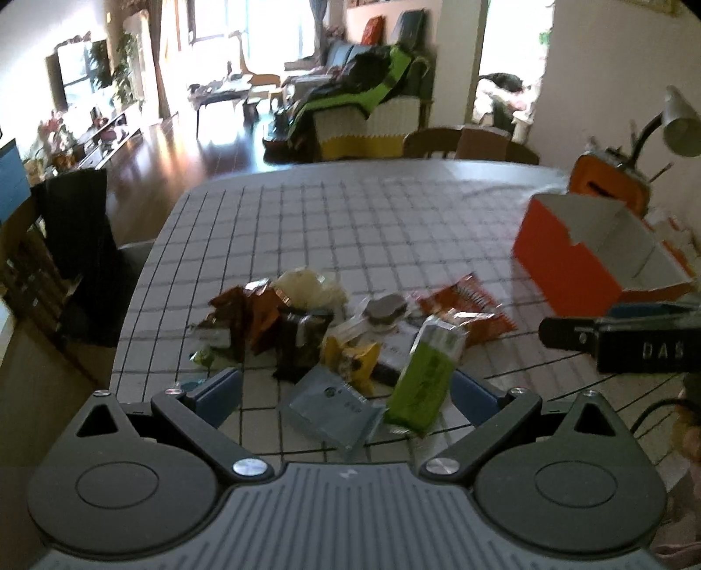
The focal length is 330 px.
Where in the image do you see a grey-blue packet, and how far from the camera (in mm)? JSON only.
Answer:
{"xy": [331, 410], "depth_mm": 276}

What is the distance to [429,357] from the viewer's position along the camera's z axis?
0.971 feet

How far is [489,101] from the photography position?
2.891 meters

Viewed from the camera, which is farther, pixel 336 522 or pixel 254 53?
pixel 254 53

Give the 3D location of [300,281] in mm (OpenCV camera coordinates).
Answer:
(-51, -10, 359)

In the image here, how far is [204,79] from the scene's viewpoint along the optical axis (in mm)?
3407

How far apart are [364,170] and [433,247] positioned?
0.903 feet

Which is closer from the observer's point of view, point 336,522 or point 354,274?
point 336,522

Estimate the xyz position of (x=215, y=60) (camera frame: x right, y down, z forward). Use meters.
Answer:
(-1.774, -3.114, 3.371)

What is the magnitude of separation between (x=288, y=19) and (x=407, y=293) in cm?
475.6

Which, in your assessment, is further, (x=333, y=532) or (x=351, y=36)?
(x=351, y=36)

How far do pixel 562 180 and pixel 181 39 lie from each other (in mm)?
4804

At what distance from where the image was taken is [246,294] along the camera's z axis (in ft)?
1.071

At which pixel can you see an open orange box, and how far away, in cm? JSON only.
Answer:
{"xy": [583, 250], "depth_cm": 32.5}

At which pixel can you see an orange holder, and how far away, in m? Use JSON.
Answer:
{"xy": [609, 187], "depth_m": 0.498}

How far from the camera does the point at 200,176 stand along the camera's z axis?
2330 mm

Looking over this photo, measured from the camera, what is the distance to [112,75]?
8.381 ft

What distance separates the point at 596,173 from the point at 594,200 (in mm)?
157

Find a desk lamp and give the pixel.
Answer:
[677, 127]

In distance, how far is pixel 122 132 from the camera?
2751mm

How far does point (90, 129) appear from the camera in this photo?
2.261 meters

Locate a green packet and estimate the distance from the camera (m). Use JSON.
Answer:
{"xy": [424, 379], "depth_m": 0.287}

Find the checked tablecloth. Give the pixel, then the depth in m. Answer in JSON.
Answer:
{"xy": [351, 228], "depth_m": 0.509}
